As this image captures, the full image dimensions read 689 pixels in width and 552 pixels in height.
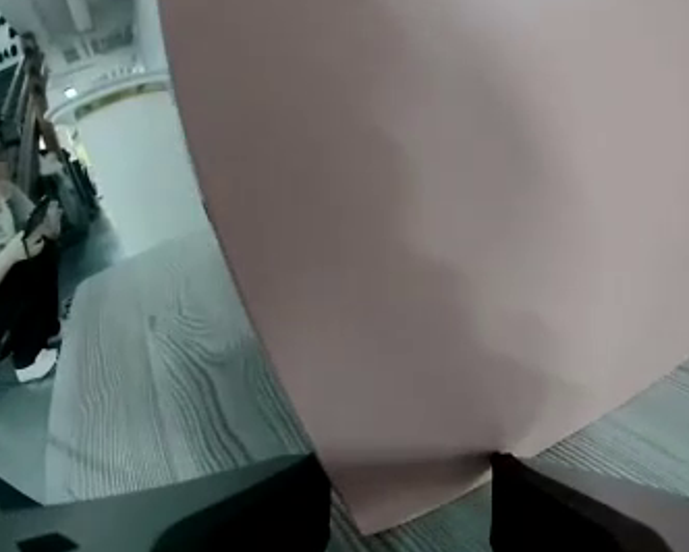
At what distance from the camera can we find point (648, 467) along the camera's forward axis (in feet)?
0.251

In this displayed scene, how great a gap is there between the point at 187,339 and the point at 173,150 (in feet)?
2.815

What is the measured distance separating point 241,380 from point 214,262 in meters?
0.191

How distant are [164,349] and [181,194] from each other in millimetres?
850

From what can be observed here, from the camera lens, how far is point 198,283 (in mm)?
297

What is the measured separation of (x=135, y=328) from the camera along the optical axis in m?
0.250

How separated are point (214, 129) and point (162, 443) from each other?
15.9cm

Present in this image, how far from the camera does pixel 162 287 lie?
30.7 centimetres

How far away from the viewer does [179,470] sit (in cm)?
13.0

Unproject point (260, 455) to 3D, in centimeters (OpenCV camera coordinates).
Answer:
(-4.1, 8.0, 13.0)

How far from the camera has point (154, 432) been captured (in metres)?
0.152

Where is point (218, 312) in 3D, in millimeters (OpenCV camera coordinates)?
(-98, 27, 242)

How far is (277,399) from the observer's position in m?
0.156

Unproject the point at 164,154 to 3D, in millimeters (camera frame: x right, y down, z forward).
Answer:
(-523, -349, 855)

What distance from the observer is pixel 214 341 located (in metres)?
0.211

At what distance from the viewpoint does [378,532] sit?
0.089 m
